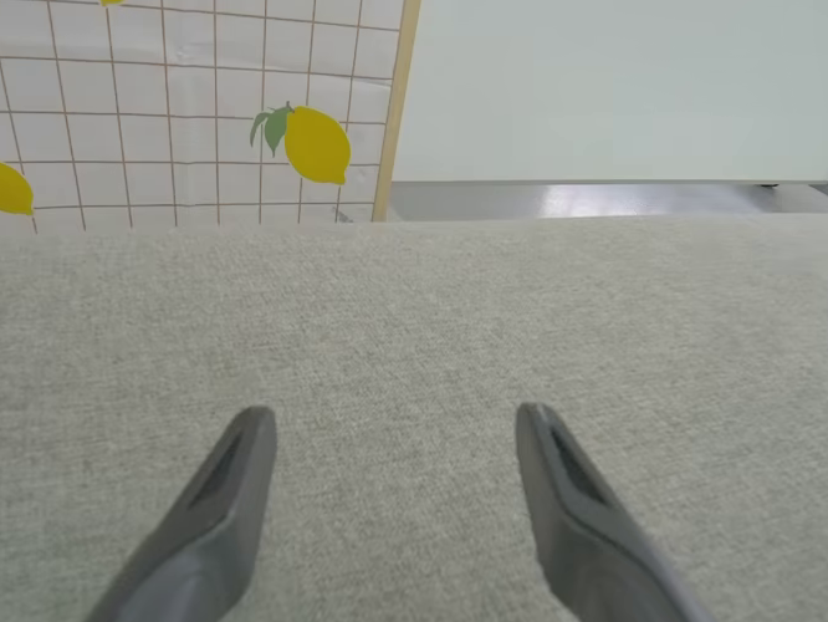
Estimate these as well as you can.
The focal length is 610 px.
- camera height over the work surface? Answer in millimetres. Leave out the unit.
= 90
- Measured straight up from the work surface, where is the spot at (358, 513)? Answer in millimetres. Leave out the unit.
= 0
